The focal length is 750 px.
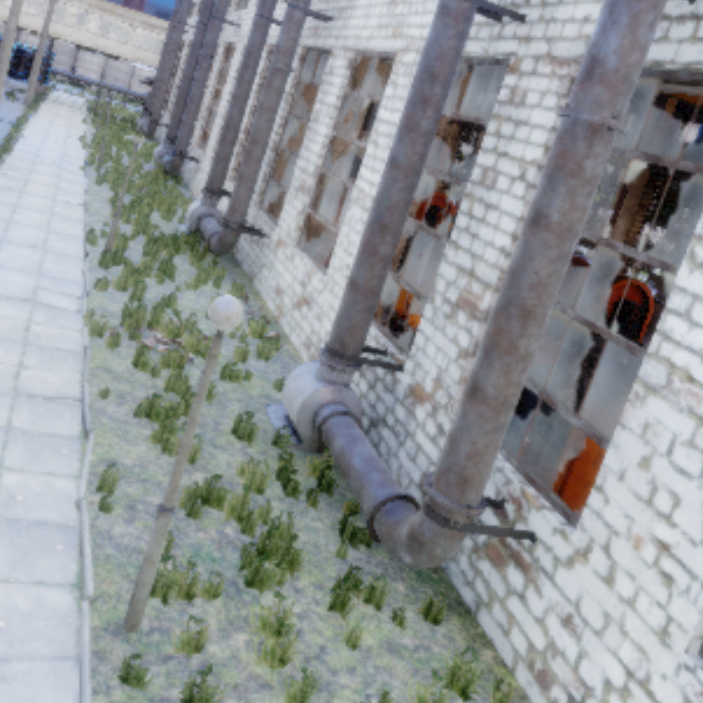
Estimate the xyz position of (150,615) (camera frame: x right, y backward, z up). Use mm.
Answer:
(-2064, -8019, -2590)

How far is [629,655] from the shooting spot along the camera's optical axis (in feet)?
25.8

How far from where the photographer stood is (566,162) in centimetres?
768

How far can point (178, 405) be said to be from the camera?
1192 cm

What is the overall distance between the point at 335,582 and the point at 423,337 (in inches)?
163

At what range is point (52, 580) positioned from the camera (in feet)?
26.1

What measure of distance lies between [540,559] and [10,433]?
6.85m

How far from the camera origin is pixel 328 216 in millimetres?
19574

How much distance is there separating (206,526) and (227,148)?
16.4m

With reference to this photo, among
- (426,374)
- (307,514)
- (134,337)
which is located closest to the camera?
(307,514)

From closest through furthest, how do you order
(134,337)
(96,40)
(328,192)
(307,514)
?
(307,514)
(134,337)
(328,192)
(96,40)

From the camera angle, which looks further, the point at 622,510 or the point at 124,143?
the point at 124,143

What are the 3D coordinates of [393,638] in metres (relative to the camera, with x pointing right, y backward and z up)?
(0.42, -9.10, -3.09)

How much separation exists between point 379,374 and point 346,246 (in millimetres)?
3484

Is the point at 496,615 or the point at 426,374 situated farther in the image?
the point at 426,374

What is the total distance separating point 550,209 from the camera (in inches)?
308

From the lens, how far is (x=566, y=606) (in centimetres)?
869

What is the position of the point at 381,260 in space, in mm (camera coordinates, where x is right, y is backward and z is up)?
(456, -11761, 1492)

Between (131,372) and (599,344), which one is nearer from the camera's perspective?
(131,372)

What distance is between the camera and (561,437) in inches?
590

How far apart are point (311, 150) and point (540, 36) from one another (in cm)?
915

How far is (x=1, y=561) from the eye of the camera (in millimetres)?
7905

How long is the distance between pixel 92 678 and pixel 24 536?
202 centimetres
